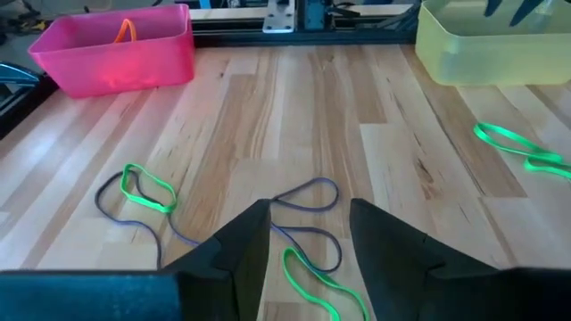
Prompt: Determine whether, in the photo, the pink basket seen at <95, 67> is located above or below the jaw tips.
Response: above

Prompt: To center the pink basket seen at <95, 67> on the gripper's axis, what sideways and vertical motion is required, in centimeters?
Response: 24.7 to the left / 4.6 up

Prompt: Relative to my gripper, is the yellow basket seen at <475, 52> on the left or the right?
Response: right

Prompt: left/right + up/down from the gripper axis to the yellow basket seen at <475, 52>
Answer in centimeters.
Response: 20.9 to the right / 6.3 up

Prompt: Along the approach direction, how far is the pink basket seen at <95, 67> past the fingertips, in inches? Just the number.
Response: 10.8

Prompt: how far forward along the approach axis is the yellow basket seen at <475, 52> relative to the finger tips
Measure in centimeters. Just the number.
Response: 26.5

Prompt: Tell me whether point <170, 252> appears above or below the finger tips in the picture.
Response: below

